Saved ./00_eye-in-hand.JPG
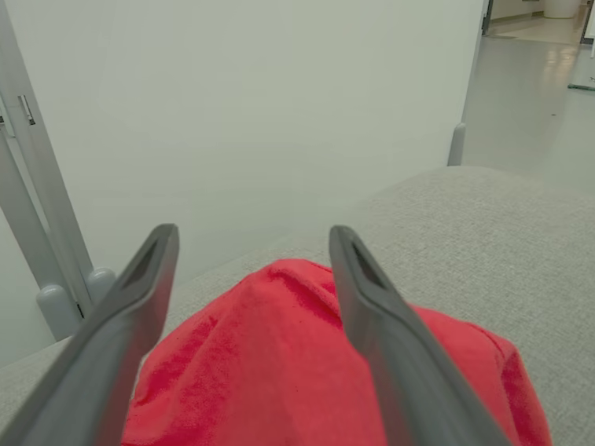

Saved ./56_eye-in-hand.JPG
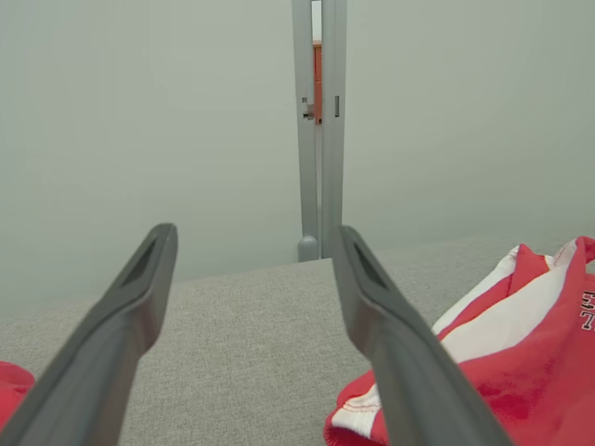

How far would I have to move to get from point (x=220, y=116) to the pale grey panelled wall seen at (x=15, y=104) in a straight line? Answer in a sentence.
The real-world distance between point (x=220, y=116) and the pale grey panelled wall seen at (x=15, y=104) is approximately 0.319 meters.

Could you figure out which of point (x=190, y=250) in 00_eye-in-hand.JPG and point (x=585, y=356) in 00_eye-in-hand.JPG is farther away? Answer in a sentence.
Comparing point (x=190, y=250) in 00_eye-in-hand.JPG with point (x=585, y=356) in 00_eye-in-hand.JPG, the object at greater depth is point (x=190, y=250) in 00_eye-in-hand.JPG.

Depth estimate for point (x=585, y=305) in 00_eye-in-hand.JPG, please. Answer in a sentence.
The camera is separated from point (x=585, y=305) in 00_eye-in-hand.JPG by 0.310 meters.

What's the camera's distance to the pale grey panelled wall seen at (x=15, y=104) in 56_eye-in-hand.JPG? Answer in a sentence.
The pale grey panelled wall seen at (x=15, y=104) in 56_eye-in-hand.JPG has a depth from the camera of 0.527 meters.

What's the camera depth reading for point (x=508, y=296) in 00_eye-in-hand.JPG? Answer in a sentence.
Point (x=508, y=296) in 00_eye-in-hand.JPG is at a depth of 0.314 meters.

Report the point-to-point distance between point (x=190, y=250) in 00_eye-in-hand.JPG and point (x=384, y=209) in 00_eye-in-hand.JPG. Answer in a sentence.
The estimated distance from point (x=384, y=209) in 00_eye-in-hand.JPG to point (x=190, y=250) in 00_eye-in-hand.JPG is 0.340 meters.

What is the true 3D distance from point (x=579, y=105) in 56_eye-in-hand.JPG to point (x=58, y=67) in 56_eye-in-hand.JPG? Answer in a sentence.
Point (x=579, y=105) in 56_eye-in-hand.JPG and point (x=58, y=67) in 56_eye-in-hand.JPG are 0.911 meters apart.

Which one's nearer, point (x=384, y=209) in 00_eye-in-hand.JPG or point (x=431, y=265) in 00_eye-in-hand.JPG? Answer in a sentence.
Point (x=384, y=209) in 00_eye-in-hand.JPG and point (x=431, y=265) in 00_eye-in-hand.JPG differ in depth, and the closer of them is point (x=431, y=265) in 00_eye-in-hand.JPG.

